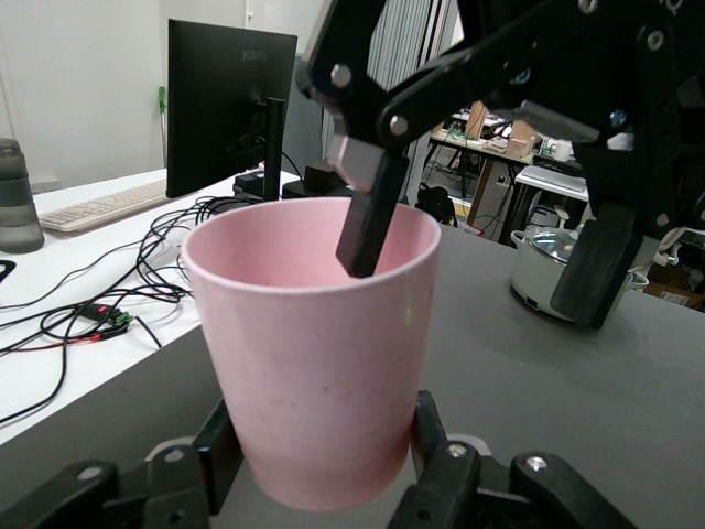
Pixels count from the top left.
[request] How far is the cup @ [321, 353] from where the picture was taken (cm)? A rough figure will do.
[reply] 9
